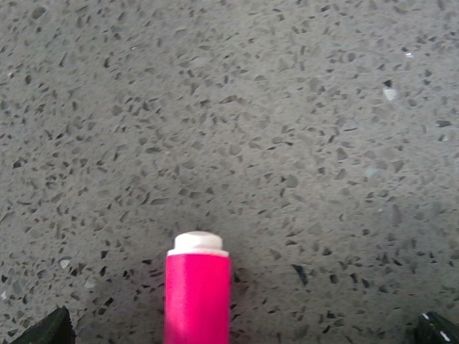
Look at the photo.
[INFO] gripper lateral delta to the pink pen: left 0.9 cm
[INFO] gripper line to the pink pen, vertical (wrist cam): up 1.1 cm
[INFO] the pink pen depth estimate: 9.8 cm
